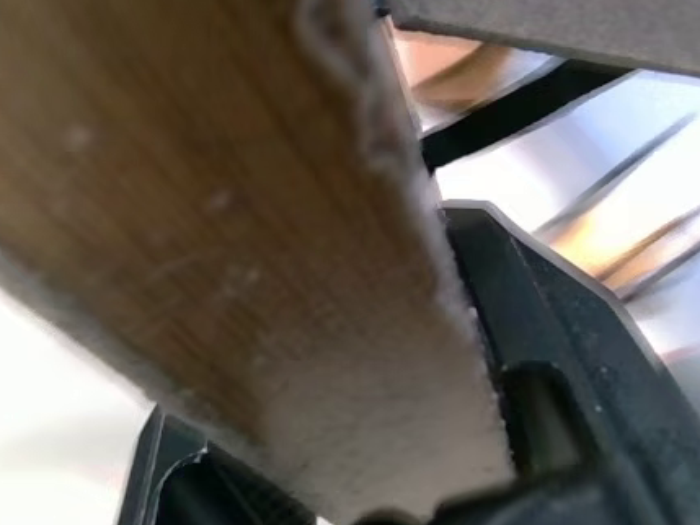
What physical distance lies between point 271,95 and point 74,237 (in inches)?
0.56

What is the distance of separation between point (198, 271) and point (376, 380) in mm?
25

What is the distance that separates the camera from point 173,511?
6.7 cm

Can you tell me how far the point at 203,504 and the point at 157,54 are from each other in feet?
0.176

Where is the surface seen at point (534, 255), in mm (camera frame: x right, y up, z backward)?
(20, 1, -72)

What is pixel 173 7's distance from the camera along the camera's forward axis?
0.030m

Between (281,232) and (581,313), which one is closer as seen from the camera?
(281,232)

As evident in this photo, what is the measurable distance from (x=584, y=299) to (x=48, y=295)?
52mm

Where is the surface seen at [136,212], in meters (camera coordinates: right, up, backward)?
(-0.013, 0.003, -0.037)

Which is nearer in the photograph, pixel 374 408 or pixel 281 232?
pixel 281 232

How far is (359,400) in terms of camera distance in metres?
0.062

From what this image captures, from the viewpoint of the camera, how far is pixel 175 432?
0.076 meters

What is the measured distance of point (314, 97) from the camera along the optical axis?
36 millimetres

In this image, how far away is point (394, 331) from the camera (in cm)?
5.6

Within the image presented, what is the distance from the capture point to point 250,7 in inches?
1.25

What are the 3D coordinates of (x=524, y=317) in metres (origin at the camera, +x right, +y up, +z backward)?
(0.017, -0.005, -0.066)

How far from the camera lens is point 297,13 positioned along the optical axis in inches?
1.29

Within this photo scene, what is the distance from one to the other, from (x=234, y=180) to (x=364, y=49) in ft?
0.035

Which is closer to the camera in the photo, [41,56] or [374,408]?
[41,56]

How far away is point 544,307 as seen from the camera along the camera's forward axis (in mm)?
66

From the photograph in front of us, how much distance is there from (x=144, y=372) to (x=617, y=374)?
0.138 ft
